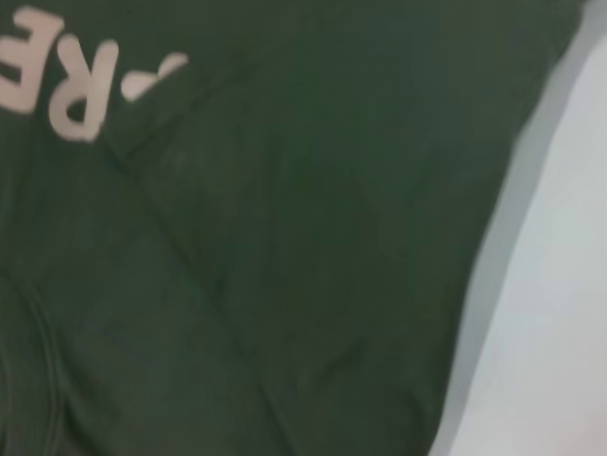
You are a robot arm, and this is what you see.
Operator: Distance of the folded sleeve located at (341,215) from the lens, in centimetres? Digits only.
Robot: 29.0
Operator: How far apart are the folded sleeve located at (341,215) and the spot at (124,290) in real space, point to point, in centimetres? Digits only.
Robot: 10.8
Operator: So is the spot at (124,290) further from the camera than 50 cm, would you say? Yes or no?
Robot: No.
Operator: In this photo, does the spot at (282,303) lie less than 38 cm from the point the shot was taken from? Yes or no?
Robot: Yes.
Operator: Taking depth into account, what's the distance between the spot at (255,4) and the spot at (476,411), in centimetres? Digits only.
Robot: 21.4
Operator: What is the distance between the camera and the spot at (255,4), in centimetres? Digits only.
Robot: 32.9
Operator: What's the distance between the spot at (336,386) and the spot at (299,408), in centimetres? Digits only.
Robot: 1.8
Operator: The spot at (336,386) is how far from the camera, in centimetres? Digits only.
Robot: 27.5
